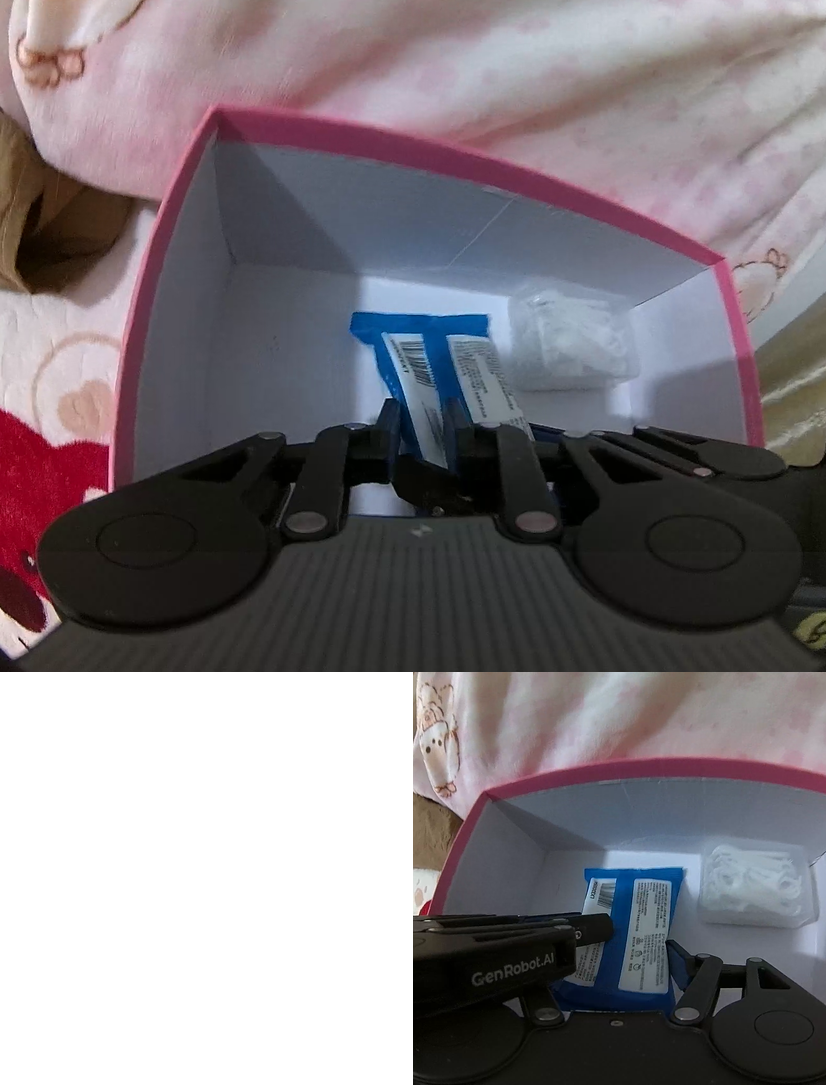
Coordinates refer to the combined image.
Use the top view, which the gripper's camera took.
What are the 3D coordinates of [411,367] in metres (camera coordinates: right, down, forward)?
(-0.001, 0.013, 0.160)

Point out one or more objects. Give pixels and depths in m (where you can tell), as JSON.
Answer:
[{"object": "pink box", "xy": [169, 287], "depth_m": 0.097}, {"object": "blue packet", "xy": [415, 361], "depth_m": 0.163}, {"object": "pink printed quilt", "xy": [467, 73], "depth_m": 0.133}, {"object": "bear-print sheet", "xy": [27, 455]}]

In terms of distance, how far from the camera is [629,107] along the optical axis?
14.8 centimetres

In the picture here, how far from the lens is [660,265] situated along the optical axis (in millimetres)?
204

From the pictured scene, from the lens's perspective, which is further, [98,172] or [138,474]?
[98,172]

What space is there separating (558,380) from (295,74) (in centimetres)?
21.1

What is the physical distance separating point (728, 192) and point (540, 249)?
0.477 feet

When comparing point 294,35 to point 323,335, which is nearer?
point 294,35

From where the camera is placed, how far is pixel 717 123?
0.484 feet

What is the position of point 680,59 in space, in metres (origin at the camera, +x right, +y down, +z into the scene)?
(0.130, -0.133, 0.120)

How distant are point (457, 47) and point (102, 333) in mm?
218

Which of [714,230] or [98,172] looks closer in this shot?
[98,172]

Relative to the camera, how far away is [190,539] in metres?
0.052

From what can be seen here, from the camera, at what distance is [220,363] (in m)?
0.179

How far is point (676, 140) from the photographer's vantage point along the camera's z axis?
0.161 meters

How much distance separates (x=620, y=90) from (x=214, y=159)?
180 mm

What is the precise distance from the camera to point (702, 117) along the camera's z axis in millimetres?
147

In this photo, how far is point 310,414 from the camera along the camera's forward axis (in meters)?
0.187
